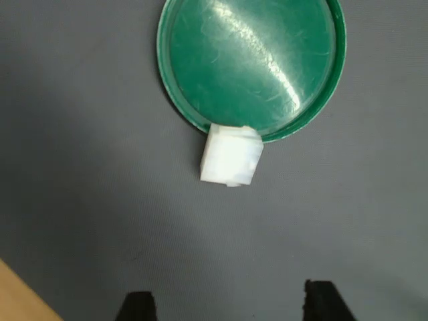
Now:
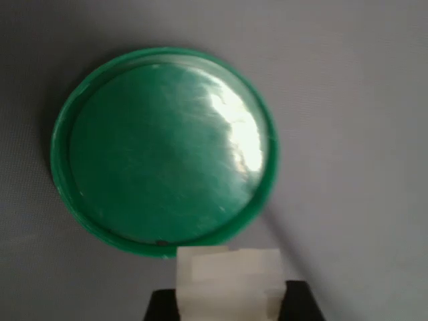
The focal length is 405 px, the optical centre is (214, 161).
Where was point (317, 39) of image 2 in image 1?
out of view
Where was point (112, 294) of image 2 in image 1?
[210, 193]
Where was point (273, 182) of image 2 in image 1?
[343, 61]
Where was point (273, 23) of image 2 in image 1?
out of view
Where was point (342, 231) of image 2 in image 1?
[410, 110]
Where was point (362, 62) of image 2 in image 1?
out of view
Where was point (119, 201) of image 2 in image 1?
[212, 91]
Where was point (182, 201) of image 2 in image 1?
[266, 87]
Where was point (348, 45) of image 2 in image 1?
out of view
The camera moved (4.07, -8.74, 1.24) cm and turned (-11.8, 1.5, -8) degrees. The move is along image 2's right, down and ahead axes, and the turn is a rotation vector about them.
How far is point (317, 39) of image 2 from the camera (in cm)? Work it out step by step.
In image 1: out of view, so can't triangulate
Estimated depth ≈ 15.8 cm
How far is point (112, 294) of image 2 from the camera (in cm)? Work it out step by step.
In image 1: (210, 193)
Lens distortion: small
Without the rotation = (210, 193) rotated by (11.8, -1.5, 8) degrees = (201, 108)
Disparity in y = 108 - 294 = -186 px
Pixels from centre = 108 - 161 = -53 px
Depth = (focal length * move down - pixels from centre * move ahead) / disparity = (405 * (-8.74) - (-53) * 1.24) / (-186) = (-3539.7 - (-65.72)) / (-186) = -3473.98 / (-186) = 18.7 cm
